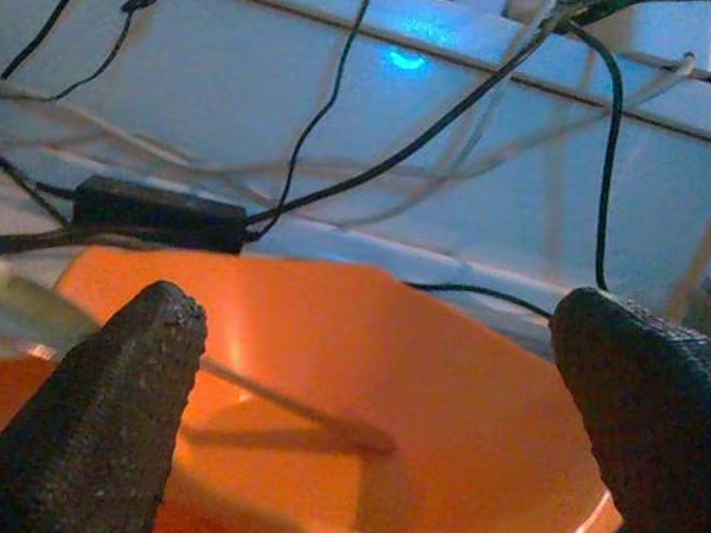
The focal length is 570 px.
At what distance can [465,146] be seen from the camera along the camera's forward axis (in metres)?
0.473

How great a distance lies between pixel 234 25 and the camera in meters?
0.439

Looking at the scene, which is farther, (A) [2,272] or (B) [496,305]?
(B) [496,305]

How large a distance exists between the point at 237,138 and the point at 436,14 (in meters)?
0.184

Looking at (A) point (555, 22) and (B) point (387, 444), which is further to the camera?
(A) point (555, 22)

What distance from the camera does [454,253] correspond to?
0.516 metres

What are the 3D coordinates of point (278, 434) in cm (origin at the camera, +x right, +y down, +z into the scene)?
(-3.2, 7.0, 23.4)

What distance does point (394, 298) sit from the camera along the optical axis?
0.955 feet

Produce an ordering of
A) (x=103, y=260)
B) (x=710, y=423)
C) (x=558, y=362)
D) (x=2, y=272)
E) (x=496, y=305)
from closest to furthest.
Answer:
1. (x=710, y=423)
2. (x=558, y=362)
3. (x=2, y=272)
4. (x=103, y=260)
5. (x=496, y=305)

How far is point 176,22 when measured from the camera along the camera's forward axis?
1.433 feet

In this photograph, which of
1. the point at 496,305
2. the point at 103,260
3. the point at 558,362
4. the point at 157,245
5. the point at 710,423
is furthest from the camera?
the point at 496,305

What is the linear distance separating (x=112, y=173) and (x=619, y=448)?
1.531 feet

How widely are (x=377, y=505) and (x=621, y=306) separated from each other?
154mm

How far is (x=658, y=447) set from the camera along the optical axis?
0.073 m

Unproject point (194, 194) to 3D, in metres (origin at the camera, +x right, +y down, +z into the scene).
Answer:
(-0.138, -0.061, 0.476)

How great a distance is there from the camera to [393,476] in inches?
9.04

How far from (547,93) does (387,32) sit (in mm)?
139

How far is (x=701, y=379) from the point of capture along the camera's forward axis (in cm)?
7.0

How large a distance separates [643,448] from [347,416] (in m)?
0.189

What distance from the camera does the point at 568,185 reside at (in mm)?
489

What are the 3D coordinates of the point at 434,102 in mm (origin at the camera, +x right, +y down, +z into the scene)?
(63, -132, 459)

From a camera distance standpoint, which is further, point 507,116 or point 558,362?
point 507,116

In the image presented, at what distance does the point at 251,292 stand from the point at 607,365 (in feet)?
0.667
